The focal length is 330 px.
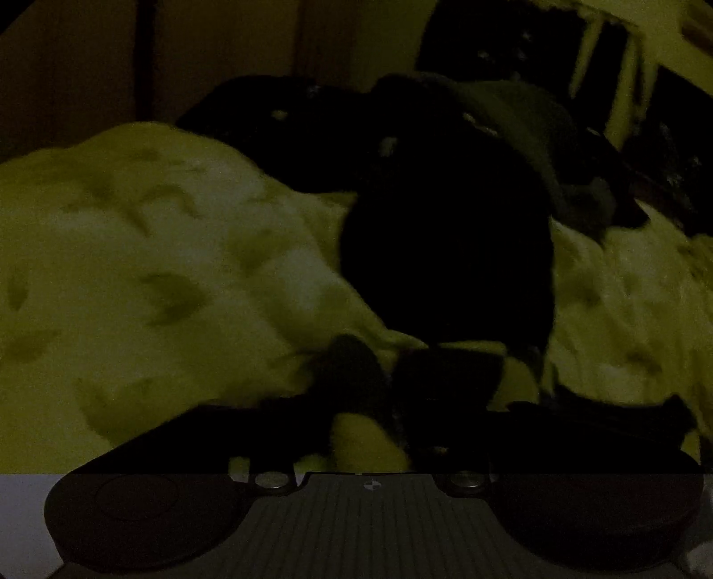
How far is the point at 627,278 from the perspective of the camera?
0.356m

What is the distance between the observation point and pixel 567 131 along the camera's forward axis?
1.673 feet

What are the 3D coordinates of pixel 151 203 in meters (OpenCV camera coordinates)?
(-0.097, -0.045, 0.121)

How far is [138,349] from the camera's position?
3.31 inches

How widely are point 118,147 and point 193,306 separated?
15.5cm

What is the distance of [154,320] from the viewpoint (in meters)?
0.092

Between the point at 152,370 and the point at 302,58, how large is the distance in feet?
5.579

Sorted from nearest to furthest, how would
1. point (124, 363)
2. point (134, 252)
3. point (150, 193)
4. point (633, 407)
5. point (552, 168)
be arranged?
point (124, 363), point (134, 252), point (150, 193), point (633, 407), point (552, 168)

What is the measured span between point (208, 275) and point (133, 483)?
0.083m

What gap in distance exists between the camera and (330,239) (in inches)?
8.65

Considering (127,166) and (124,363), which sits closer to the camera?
(124,363)

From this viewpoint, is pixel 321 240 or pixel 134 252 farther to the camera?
pixel 321 240

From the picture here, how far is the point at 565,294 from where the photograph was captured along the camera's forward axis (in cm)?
30.7

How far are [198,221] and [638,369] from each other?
0.395 m

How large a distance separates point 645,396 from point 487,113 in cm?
38.8

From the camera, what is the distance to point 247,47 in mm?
991

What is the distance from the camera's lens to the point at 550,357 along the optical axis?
0.851 feet

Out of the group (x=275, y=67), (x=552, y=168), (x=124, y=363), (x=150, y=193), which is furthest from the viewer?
(x=275, y=67)

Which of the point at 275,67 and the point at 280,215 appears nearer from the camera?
the point at 280,215

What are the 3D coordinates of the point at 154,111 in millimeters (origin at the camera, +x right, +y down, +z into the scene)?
(-757, -677, 847)

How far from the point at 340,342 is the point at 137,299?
8.3 cm

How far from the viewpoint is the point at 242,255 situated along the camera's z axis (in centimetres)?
13.9

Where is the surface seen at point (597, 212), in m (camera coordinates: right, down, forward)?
(0.391, -0.157, 0.461)
